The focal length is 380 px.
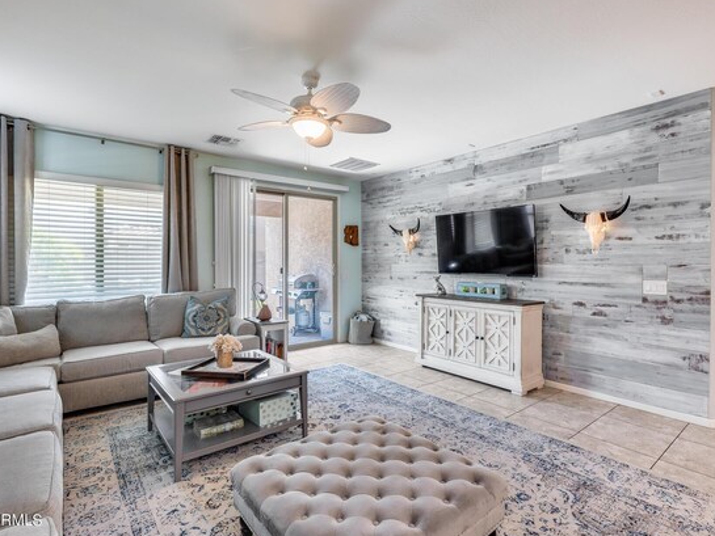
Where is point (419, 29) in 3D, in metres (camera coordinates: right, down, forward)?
(0.36, -1.39, 2.18)

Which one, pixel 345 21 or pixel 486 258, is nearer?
pixel 345 21

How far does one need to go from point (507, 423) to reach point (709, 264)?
202cm

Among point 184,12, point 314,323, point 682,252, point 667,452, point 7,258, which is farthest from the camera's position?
point 314,323

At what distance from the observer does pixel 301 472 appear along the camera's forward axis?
1596mm

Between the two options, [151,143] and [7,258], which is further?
[151,143]

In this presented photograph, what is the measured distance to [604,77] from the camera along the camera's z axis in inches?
106

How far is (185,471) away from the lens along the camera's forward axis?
2370mm

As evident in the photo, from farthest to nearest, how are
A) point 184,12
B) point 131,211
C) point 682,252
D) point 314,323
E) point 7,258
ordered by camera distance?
point 314,323
point 131,211
point 7,258
point 682,252
point 184,12

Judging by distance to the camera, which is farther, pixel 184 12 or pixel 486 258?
pixel 486 258

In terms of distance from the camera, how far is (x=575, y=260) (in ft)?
12.0

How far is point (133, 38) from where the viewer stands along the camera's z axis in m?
2.34

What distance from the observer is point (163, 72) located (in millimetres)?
2754

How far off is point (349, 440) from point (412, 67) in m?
2.42

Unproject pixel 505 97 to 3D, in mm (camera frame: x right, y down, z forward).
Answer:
(1228, -1410, 3062)

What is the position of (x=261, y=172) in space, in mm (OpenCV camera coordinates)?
(-1311, -1322, 5230)

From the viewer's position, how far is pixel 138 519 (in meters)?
1.94

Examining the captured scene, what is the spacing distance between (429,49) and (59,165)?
391 centimetres

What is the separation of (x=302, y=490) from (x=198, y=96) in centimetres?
303

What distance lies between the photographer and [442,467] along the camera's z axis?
1.61 m

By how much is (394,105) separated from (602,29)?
1.58 meters

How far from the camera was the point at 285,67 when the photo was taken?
8.62 feet

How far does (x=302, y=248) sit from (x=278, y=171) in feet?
3.85
